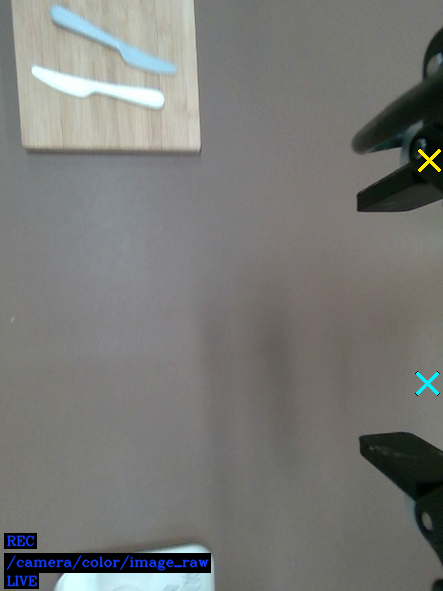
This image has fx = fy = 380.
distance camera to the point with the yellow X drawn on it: 3.9 in
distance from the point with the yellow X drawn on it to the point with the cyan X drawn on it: 24.7 in
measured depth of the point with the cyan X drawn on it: 24.6 in
